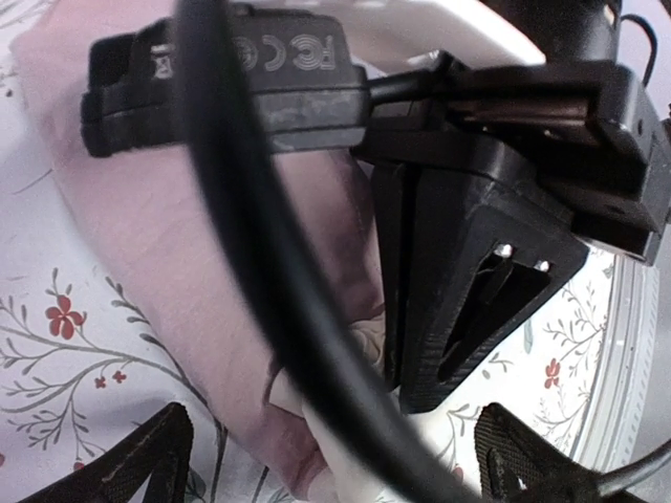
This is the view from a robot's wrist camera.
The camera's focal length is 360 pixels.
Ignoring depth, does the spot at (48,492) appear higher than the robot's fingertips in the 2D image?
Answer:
No.
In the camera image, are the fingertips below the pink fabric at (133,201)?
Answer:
Yes.
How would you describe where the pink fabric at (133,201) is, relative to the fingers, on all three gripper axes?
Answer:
You'd move 6.4 centimetres to the left, 5.6 centimetres up and 3.5 centimetres forward.
